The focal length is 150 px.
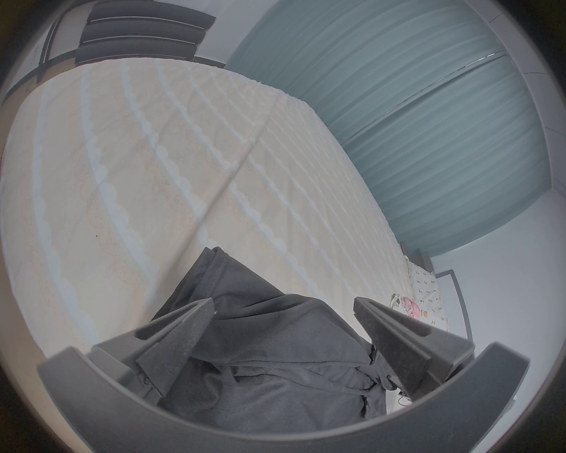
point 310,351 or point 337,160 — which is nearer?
point 310,351

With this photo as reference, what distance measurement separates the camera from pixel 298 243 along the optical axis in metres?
0.254

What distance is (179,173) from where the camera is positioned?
157mm

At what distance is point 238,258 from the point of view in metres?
0.172

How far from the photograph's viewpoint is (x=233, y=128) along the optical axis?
10.34 inches

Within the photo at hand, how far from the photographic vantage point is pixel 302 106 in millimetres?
789

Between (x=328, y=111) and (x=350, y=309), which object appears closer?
(x=350, y=309)

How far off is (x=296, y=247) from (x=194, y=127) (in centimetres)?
25.7

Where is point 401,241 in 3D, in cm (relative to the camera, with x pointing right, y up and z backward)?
(139.8, -17.6, -152.1)

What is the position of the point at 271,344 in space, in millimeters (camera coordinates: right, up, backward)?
(-13, -135, -148)

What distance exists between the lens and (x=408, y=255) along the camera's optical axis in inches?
55.89

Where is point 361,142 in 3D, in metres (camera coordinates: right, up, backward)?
(0.745, 0.799, -1.240)

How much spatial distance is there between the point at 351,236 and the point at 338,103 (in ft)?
4.731

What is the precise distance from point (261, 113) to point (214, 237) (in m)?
0.389

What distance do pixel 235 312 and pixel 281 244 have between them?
0.116 m

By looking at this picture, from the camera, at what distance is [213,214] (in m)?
0.170

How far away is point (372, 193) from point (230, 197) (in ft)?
5.316

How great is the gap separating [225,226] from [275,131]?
1.069ft

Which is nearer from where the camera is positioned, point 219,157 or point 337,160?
point 219,157

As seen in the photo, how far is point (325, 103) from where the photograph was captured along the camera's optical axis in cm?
121.3

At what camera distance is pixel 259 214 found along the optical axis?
220 millimetres

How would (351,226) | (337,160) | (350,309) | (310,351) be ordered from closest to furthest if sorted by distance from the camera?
(310,351)
(350,309)
(351,226)
(337,160)

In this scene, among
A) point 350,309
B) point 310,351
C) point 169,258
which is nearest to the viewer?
point 169,258
